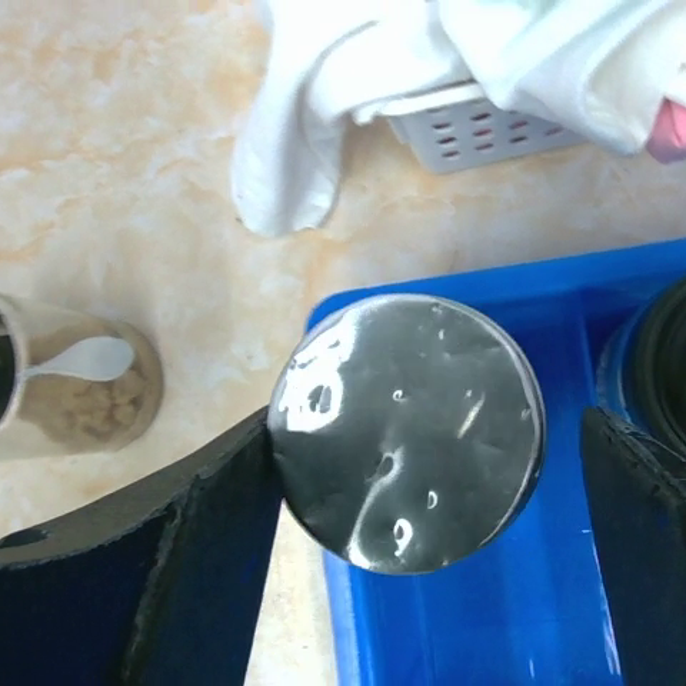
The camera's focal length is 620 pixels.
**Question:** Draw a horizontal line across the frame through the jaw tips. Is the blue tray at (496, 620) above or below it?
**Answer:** below

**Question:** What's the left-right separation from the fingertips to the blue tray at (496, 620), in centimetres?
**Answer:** right: 2.7

